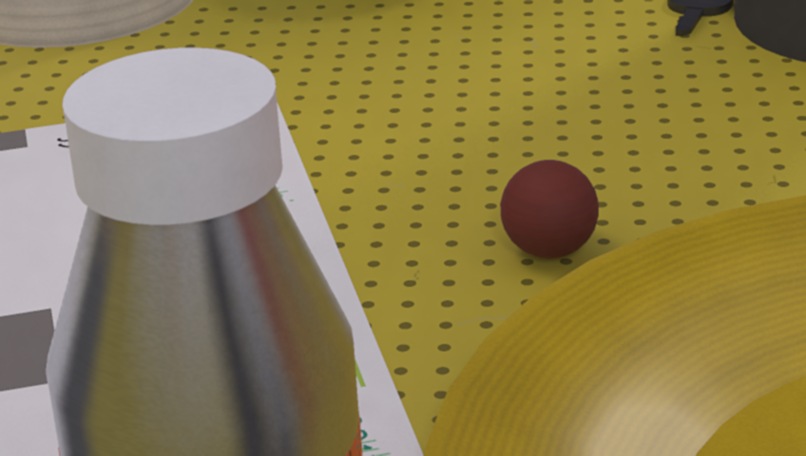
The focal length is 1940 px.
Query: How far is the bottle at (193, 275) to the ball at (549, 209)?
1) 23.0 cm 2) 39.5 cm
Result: 1
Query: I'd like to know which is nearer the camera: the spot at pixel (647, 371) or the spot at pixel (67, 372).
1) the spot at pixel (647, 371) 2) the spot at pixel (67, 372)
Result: 2
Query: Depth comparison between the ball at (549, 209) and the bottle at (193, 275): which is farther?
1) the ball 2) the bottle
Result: 1
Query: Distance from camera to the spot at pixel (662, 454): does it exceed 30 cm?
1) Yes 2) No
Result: 1
